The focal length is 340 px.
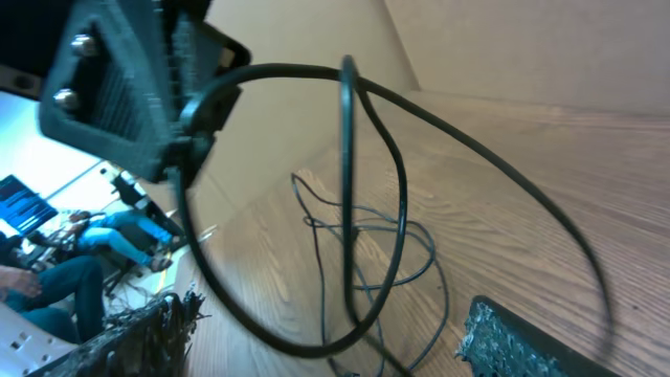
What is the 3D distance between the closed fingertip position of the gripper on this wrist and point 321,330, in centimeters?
38.4

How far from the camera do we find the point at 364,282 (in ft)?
1.567

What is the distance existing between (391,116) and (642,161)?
0.571 meters

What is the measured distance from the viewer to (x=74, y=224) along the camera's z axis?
2.934 metres

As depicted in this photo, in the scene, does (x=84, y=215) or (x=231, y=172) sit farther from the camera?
(x=84, y=215)

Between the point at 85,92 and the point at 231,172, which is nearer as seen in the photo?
the point at 85,92

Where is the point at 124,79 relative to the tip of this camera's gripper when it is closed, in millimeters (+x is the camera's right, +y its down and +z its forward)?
(-67, -70, 14)

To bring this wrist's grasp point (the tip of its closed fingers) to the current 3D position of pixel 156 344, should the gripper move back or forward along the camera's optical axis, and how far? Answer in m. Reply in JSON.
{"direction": "back", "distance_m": 0.021}

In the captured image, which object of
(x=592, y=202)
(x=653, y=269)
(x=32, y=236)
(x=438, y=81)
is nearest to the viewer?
(x=653, y=269)

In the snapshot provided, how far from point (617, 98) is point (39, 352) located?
756 millimetres

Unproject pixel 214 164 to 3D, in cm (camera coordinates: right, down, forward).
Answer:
(-31.0, -5.7, 88.9)

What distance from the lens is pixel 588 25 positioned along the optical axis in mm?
446

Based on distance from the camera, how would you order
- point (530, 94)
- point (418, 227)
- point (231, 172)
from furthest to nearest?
point (231, 172) → point (530, 94) → point (418, 227)

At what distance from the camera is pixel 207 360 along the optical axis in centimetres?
52.2

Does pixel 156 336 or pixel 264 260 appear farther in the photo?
pixel 264 260

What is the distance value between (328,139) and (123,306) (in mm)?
2797

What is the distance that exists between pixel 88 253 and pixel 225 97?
3.511m

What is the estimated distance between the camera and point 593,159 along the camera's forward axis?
433 mm

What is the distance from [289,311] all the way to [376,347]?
0.171m

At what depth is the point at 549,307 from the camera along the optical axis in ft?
1.056

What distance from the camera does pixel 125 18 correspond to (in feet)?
0.347

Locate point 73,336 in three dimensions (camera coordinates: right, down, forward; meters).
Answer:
(-1.147, 0.664, 1.492)

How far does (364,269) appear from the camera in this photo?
1.632 feet

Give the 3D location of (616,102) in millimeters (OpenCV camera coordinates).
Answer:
(398, -119, 472)

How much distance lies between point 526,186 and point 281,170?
65.2 cm

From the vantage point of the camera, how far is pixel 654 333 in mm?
267

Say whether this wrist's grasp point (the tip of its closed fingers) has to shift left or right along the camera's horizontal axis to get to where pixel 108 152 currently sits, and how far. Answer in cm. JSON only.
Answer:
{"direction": "left", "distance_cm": 7.1}
